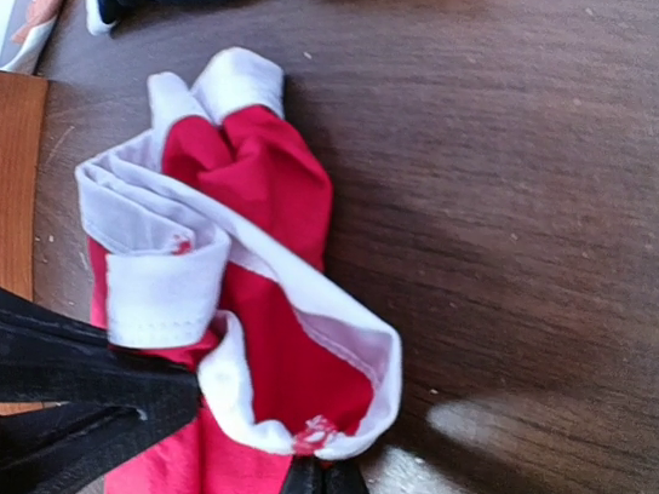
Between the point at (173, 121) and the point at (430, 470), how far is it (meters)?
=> ~0.117m
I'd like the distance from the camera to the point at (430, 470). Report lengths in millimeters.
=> 95mm, roughly.
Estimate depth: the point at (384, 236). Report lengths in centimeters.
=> About 10.1cm from the camera.
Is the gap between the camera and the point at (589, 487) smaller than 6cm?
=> No
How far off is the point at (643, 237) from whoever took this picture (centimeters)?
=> I'd estimate 6.7cm.
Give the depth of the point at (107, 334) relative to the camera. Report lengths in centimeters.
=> It's roughly 8.4cm from the lens.
